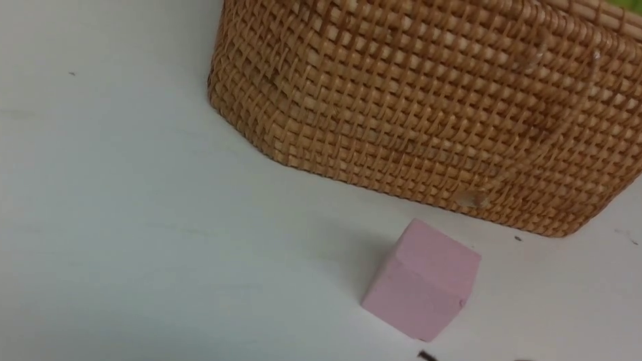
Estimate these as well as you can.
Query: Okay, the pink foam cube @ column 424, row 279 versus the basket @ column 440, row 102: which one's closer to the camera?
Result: I'd say the pink foam cube.
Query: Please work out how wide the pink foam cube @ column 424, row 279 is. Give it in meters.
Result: Roughly 0.036 meters.
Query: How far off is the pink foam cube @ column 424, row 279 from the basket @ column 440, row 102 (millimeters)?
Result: About 100 millimeters.
